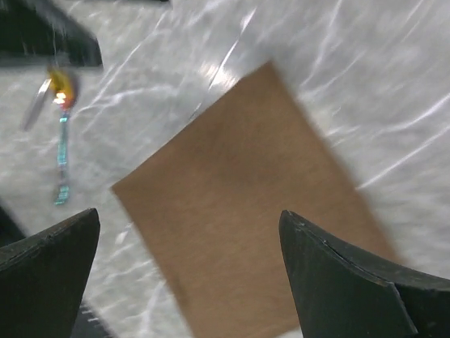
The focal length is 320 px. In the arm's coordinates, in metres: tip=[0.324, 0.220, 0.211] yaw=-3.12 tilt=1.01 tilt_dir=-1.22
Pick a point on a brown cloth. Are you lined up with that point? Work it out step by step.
Brown cloth: at (205, 200)
Where the gripper would land if it went straight down: (284, 205)
Error right in the image ≈ -0.086 m
Error up in the image ≈ 0.005 m
Image right, in the arm's axes = (cos(yaw), sin(yaw)) = (cos(-3.12), sin(-3.12)) = (-1.000, -0.022)
Image up, in the arm's axes = (-sin(yaw), cos(yaw)) = (0.022, -1.000)
Move = error right · image right + error up · image up = -0.086 · (-1.000, -0.022) + 0.005 · (0.022, -1.000) = (0.086, -0.003) m
New position = tip + move = (0.324, 0.220) + (0.086, -0.003) = (0.410, 0.217) m
Length of the move = √(0.086² + (-0.003)²) = 0.086 m
Lined up (within 0.02 m)? 0.086 ≥ 0.02, so no
